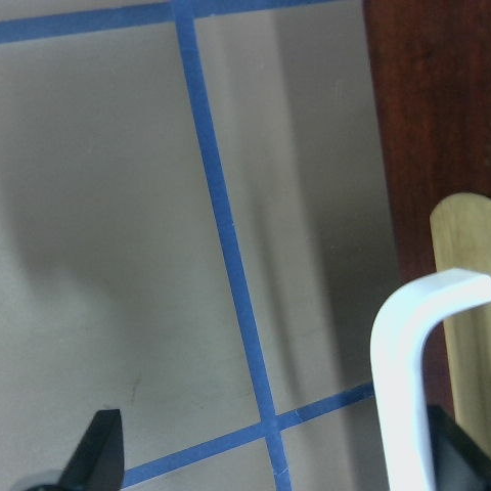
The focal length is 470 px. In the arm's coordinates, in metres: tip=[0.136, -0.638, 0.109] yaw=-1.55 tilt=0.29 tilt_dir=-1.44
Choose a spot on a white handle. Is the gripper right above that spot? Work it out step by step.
White handle: at (407, 388)
Where the gripper would land: (193, 335)
Offset right in the picture ≈ 0.028 m
Offset up in the picture ≈ 0.019 m (as if seen from straight overhead; perspective puts the point's pixel below the landing spot)
Picture right, in the arm's axes = (cos(yaw), sin(yaw)) = (cos(-1.55), sin(-1.55)) = (0.021, -1.000)
Picture up, in the arm's axes = (-sin(yaw), cos(yaw)) = (1.000, 0.021)
Move = offset right × picture right + offset up × picture up = 0.028 × (0.021, -1.000) + 0.019 × (1.000, 0.021) = (0.020, -0.028) m
Goal = tip + move = (0.136, -0.638) + (0.020, -0.028) = (0.156, -0.666) m
Length of the move = √(0.020² + (-0.028)²) = 0.034 m
Lined up (within 0.02 m)? 0.034 ≥ 0.02, so no
